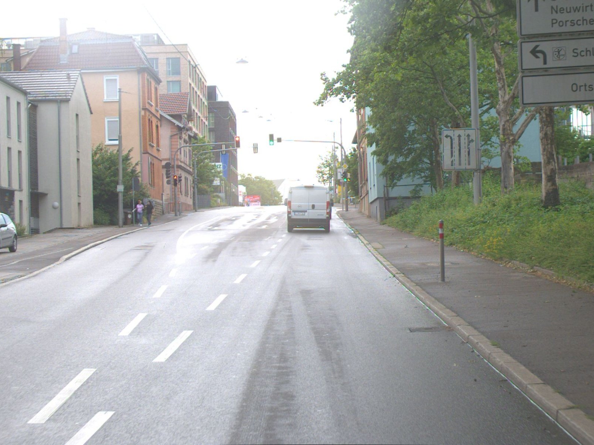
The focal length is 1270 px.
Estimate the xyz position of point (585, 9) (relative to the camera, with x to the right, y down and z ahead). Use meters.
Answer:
(4.27, -3.13, 18.77)

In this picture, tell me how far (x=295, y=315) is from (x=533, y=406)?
7.67 meters

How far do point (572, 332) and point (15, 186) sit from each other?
159 ft

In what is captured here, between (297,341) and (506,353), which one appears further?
(297,341)

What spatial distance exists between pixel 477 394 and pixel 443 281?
12.1m

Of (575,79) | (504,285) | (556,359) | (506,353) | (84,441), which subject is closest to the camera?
(84,441)

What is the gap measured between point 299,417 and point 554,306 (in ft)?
26.7

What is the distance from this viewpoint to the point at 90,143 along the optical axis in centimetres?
7889

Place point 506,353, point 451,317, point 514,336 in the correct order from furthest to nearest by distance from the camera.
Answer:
point 451,317 > point 514,336 > point 506,353

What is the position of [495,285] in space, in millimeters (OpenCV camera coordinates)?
(3271, 1029, 20872)

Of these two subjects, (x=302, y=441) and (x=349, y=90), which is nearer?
(x=302, y=441)

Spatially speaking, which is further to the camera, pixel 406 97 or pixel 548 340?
pixel 406 97

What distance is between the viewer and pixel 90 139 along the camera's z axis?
78.9 metres

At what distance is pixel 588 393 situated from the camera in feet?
31.2

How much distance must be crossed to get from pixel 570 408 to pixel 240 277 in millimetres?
17052

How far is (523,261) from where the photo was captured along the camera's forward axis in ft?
85.8

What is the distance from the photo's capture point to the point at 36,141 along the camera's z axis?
7204 cm

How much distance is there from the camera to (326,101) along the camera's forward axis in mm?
63419

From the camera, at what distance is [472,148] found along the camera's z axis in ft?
150

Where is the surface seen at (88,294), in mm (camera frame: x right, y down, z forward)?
(-3525, 1205, 21574)

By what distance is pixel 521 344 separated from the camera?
41.8 feet

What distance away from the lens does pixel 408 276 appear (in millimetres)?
24264

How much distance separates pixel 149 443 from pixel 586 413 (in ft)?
9.74
